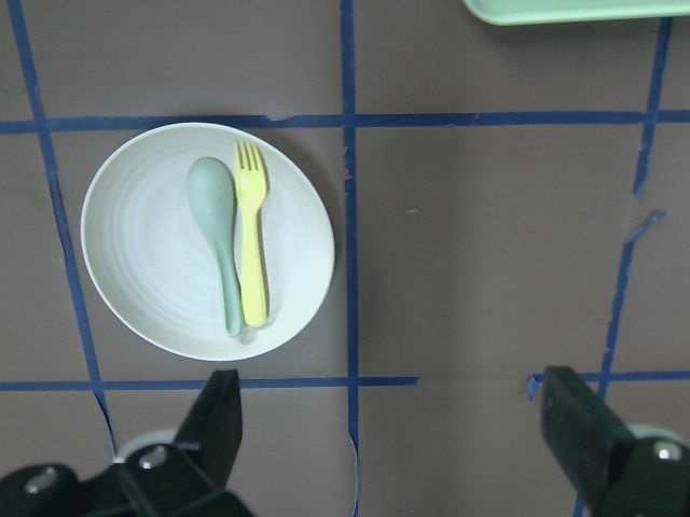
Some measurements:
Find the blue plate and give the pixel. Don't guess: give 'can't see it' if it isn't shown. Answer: can't see it
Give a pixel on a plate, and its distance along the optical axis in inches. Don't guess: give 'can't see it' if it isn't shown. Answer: column 141, row 270, 17 in
